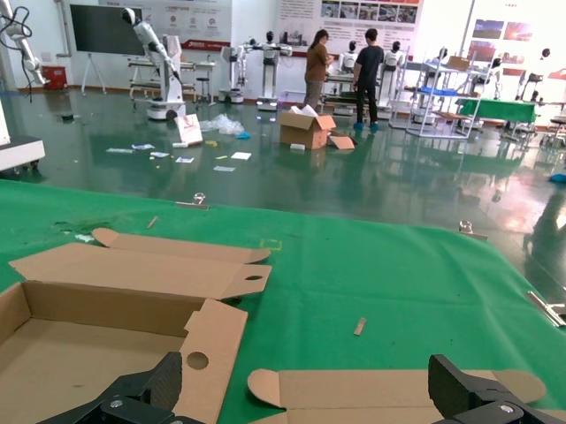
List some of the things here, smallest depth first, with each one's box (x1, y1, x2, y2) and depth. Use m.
1. flattened cardboard box: [248, 369, 546, 424]; 0.348 m
2. open cardboard box: [0, 244, 271, 424]; 0.410 m
3. flattened cardboard box: [92, 228, 270, 264]; 0.596 m
4. open cardboard box: [278, 112, 336, 149]; 4.223 m
5. open cardboard box: [329, 130, 356, 150]; 4.391 m
6. clear plastic bag: [200, 114, 244, 135]; 4.902 m
7. white metal cart: [405, 54, 491, 140]; 5.332 m
8. red toolbox: [42, 65, 67, 90]; 5.872 m

